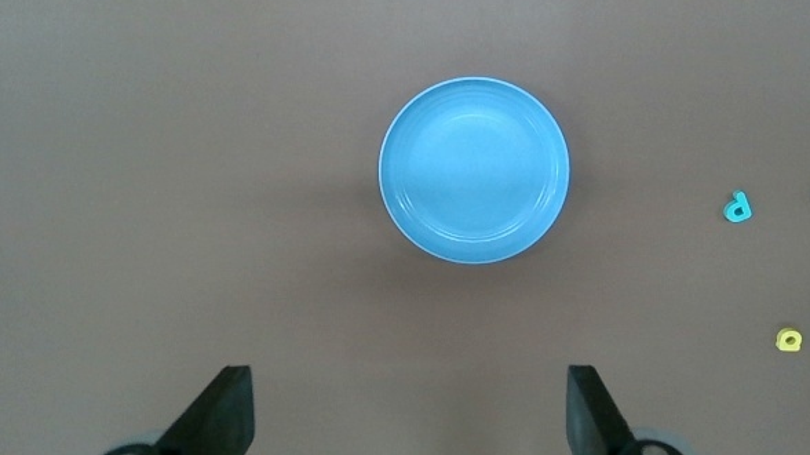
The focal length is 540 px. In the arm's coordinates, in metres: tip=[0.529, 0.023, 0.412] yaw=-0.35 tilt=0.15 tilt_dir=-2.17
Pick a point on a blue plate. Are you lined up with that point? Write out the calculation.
Blue plate: pixel (473, 155)
Where the gripper would land: (449, 144)
Error right in the picture: about 0.025 m
Error up in the picture: about -0.011 m
Picture right, in the arm's axes = (cos(yaw), sin(yaw)) = (cos(-0.35), sin(-0.35)) = (0.939, -0.343)
Picture up, in the arm's axes = (-sin(yaw), cos(yaw)) = (0.343, 0.939)
Move = error right * picture right + error up * picture up = 0.025 * (0.939, -0.343) + (-0.011) * (0.343, 0.939) = (0.020, -0.019) m
Target = tip + move = (0.529, 0.023) + (0.020, -0.019) = (0.549, 0.004) m
Length of the move = sqrt(0.020^2 + (-0.019)^2) = 0.028 m
Lined up (within 0.02 m)? 0.028 >= 0.02, so no
